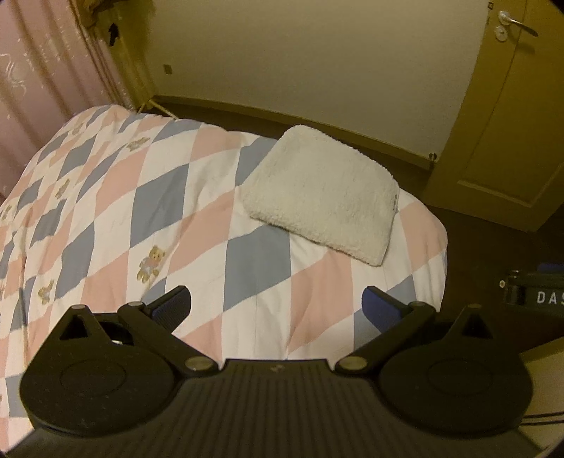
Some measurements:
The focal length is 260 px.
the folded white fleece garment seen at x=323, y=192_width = 28 centimetres.
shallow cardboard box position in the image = Not in the image.
